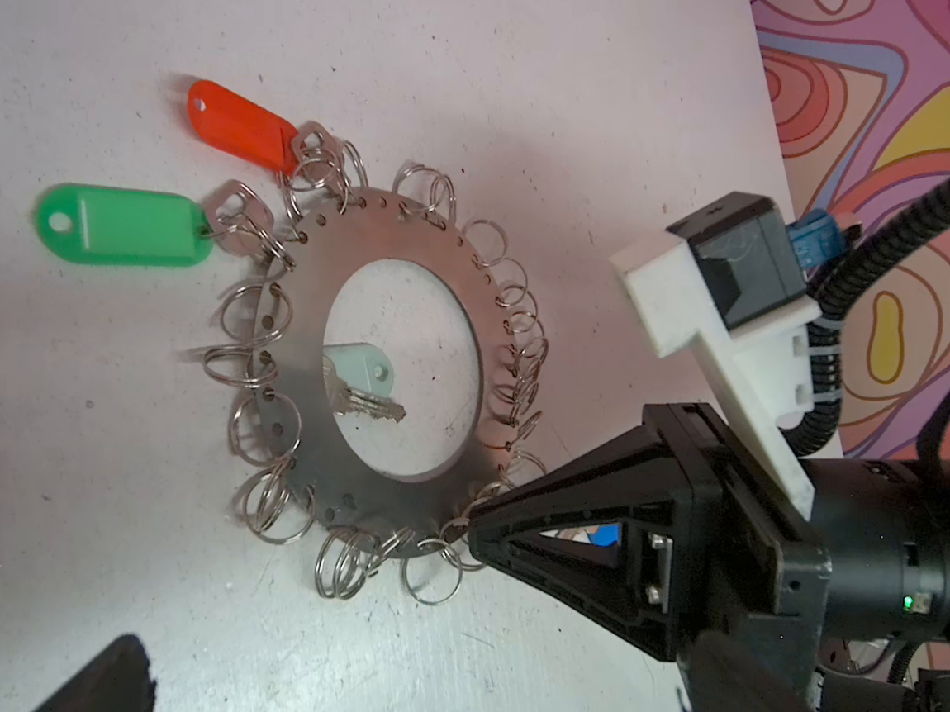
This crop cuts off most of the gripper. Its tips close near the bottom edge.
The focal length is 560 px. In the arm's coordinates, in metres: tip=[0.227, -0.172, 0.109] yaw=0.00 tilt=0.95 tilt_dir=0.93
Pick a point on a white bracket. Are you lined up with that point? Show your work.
White bracket: at (677, 297)
Where the gripper would land if lowered straight down: (202, 599)
Offset right in the image ≈ 0.072 m
Offset up in the image ≈ 0.074 m
Image right, in the arm's axes = (cos(yaw), sin(yaw)) = (cos(0.00), sin(0.00)) = (1.000, 0.000)
Image up, in the arm's axes = (-sin(yaw), cos(yaw)) = (0.000, 1.000)
Move = offset right × image right + offset up × image up = 0.072 × (1.000, 0.000) + 0.074 × (0.000, 1.000) = (0.072, 0.074) m
New position = tip + move = (0.227, -0.172) + (0.072, 0.074) = (0.299, -0.098) m
Length of the move = √(0.072² + 0.074²) = 0.103 m
Lined up (within 0.02 m)? 0.103 ≥ 0.02, so no
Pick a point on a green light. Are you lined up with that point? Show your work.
Green light: at (907, 603)
Where the gripper would land if lowered straight down: (202, 599)
Offset right in the image ≈ 0.167 m
Offset up in the image ≈ -0.002 m
Image right, in the arm's axes = (cos(yaw), sin(yaw)) = (cos(0.00), sin(0.00)) = (1.000, 0.000)
Image up, in the arm's axes = (-sin(yaw), cos(yaw)) = (0.000, 1.000)
Move = offset right × image right + offset up × image up = 0.167 × (1.000, 0.000) + (-0.002) × (0.000, 1.000) = (0.167, -0.002) m
New position = tip + move = (0.227, -0.172) + (0.167, -0.002) = (0.394, -0.174) m
Length of the move = √(0.167² + (-0.002)²) = 0.167 m
Lined up (within 0.02 m)? 0.167 ≥ 0.02, so no
